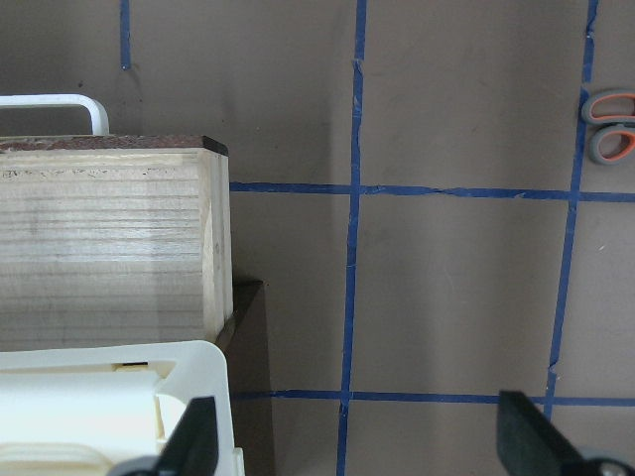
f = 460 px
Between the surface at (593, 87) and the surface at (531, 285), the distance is 22.0 cm.
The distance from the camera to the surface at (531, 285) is 51.8 cm.
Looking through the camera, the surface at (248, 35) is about 47.5 cm away.
